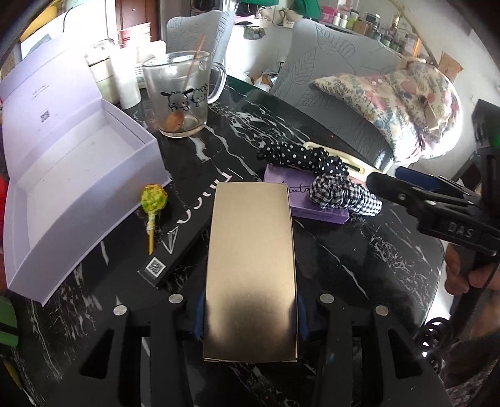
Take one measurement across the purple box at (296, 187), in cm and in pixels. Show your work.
True span ≈ 8.0 cm
Edges: (275, 165), (328, 221)
Apparent span = √((328 − 275)² + (221 − 165)²) = 77 px
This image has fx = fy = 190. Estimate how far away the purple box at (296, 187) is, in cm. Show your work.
Distance from the camera = focal length × true span ÷ apparent span = 190 × 8.0 ÷ 77 = 19.7 cm
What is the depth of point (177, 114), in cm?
20.1
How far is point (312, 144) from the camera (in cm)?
22.7
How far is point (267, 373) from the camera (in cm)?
10.9
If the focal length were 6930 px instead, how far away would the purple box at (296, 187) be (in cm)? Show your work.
Distance from the camera = focal length × true span ÷ apparent span = 6930 × 8.0 ÷ 77 = 720.0 cm
